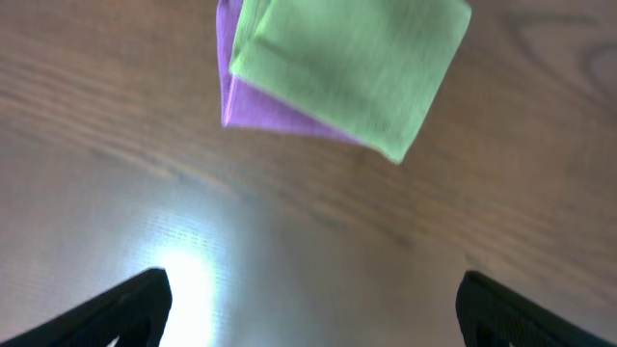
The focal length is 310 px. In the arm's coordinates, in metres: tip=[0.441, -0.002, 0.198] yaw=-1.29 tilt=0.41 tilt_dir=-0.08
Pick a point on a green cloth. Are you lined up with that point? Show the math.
Green cloth: pixel (348, 58)
Where the gripper would land: (277, 194)
Gap right in the image ≈ 0.047 m
Gap up in the image ≈ 0.107 m
Image right, in the arm's axes = (cos(yaw), sin(yaw)) = (cos(-1.29), sin(-1.29)) = (0.277, -0.961)
Image up, in the arm's axes = (-sin(yaw), cos(yaw)) = (0.961, 0.277)
Move = gap right × image right + gap up × image up = 0.047 × (0.277, -0.961) + 0.107 × (0.961, 0.277) = (0.116, -0.016) m
Target = tip + move = (0.441, -0.002) + (0.116, -0.016) = (0.557, -0.018) m
Distance to move = √(0.116² + (-0.016)²) = 0.117 m
Lined up (within 0.02 m)? 0.117 ≥ 0.02, so no
